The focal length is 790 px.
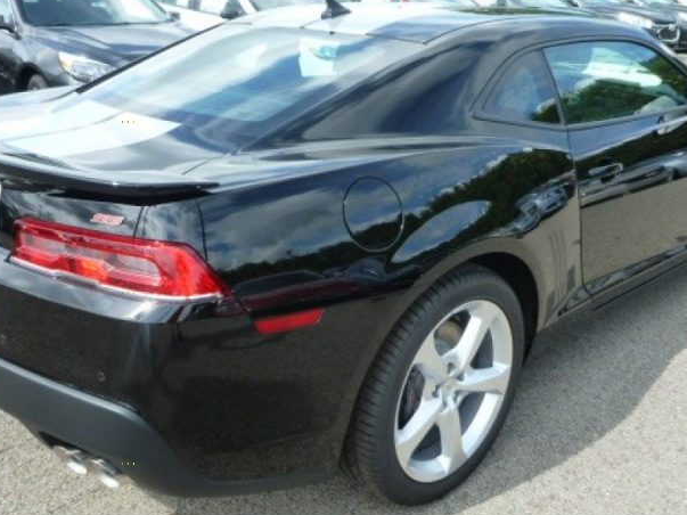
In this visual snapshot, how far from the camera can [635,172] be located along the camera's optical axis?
3.18 m

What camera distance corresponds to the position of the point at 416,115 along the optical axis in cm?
250

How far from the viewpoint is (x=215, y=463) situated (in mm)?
1993

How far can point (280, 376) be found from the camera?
201 cm

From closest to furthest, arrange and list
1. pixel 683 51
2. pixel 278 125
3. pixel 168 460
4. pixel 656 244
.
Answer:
pixel 168 460
pixel 278 125
pixel 656 244
pixel 683 51

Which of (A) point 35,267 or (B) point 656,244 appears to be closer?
(A) point 35,267

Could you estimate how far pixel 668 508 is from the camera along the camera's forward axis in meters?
2.51

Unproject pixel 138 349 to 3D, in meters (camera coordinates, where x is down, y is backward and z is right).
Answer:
(0.21, -1.85, -0.48)

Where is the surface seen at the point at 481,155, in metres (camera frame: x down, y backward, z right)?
(-0.33, -2.52, 0.44)

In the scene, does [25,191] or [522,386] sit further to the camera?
[522,386]

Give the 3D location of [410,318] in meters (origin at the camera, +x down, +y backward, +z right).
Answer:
(0.17, -2.25, 0.19)

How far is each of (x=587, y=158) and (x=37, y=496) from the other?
2.22 metres

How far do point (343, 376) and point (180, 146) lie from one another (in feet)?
2.69

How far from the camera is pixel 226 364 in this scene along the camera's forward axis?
75.4 inches

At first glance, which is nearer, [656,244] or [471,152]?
[471,152]

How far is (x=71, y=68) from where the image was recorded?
21.1ft

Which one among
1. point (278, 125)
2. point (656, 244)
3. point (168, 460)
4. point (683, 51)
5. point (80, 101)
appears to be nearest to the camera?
point (168, 460)

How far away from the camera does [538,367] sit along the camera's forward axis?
11.1 feet

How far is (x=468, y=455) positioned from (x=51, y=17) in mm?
6229

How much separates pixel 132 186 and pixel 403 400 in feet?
3.51

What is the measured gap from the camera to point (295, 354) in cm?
201

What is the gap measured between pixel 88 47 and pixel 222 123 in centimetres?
464

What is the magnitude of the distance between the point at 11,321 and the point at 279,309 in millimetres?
701
